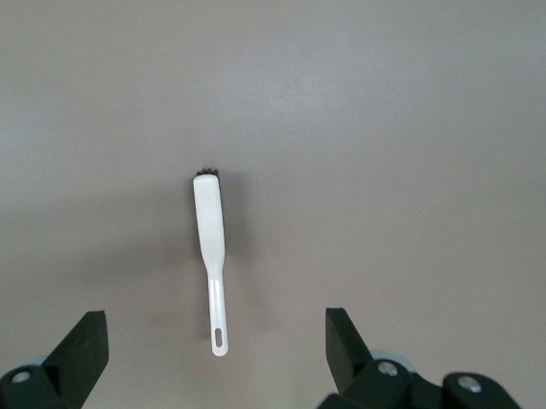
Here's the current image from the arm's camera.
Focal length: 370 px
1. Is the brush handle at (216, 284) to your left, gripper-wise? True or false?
true
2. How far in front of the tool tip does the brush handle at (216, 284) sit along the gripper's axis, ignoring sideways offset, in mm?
399
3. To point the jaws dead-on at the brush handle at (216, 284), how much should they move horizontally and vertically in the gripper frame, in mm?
24 to the left and 150 down
